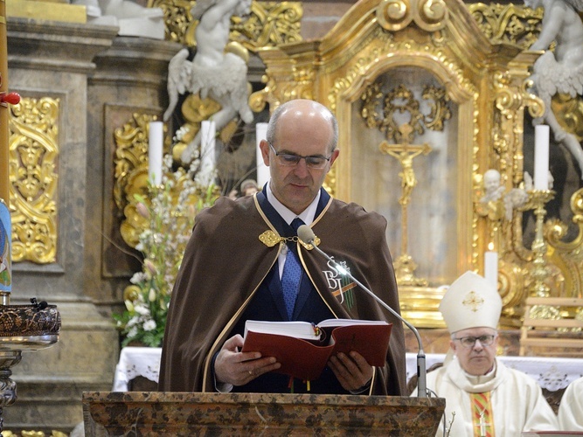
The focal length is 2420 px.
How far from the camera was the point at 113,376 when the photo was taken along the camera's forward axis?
14696 millimetres

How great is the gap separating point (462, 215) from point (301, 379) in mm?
8061

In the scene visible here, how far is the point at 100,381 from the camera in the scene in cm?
1466

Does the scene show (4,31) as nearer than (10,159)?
Yes

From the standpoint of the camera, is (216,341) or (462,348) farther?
(462,348)

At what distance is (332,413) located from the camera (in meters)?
5.54

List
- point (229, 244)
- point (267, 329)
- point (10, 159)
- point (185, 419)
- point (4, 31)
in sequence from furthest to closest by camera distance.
1. point (10, 159)
2. point (4, 31)
3. point (229, 244)
4. point (267, 329)
5. point (185, 419)

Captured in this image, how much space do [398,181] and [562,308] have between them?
1346mm

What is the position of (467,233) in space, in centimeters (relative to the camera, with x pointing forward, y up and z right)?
(1519, -10, 110)

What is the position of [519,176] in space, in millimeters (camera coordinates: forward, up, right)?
(15461, 265, 1455)

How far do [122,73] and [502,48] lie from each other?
253 cm

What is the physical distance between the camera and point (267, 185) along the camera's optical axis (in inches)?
316

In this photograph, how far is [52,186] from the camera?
14.9 metres

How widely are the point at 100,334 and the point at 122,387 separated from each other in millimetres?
1627

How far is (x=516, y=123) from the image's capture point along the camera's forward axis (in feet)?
50.6

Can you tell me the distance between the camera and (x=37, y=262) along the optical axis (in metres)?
14.8

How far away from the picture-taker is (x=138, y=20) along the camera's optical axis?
52.1 feet

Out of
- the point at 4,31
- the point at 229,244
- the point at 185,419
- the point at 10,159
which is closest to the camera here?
the point at 185,419

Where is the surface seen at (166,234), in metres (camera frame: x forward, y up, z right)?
(14.53, -0.10, -0.75)

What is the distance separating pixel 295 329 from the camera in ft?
22.0

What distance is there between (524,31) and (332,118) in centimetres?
931

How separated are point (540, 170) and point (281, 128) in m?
7.40

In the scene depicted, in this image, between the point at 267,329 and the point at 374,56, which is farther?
the point at 374,56
